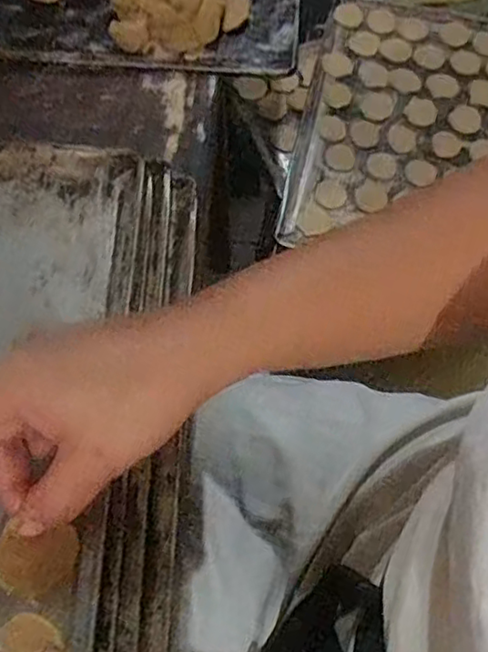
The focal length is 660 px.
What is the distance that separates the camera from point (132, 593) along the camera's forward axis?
0.29 metres

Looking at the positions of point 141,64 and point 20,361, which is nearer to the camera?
point 20,361

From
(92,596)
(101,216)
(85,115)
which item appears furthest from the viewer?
(85,115)

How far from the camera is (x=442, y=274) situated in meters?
0.30

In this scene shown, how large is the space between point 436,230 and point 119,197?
0.588 ft

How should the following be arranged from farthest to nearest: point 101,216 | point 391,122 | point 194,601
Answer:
1. point 391,122
2. point 194,601
3. point 101,216

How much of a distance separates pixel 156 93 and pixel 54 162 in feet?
0.32

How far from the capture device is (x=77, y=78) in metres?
0.45

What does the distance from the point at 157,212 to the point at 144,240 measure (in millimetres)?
22

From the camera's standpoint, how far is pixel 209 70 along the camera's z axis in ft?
1.46

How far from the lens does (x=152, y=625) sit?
0.958ft

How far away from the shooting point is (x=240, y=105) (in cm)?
63.1

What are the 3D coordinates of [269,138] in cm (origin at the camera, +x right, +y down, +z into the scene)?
(2.5, -18.4, 64.4)

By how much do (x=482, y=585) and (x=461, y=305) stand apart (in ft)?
0.44

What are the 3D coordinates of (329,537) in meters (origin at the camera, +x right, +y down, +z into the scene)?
(0.058, 0.143, 0.442)

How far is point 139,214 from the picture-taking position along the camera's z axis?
1.223ft

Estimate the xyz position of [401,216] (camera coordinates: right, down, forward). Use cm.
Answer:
(7.6, -5.3, 31.5)

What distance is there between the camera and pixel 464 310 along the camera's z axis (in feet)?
0.99

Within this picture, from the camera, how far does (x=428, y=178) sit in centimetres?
63.4

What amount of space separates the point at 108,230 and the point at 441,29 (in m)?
0.52

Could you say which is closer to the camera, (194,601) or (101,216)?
(101,216)

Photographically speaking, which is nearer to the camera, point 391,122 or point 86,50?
point 86,50

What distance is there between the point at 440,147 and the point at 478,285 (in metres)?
0.39
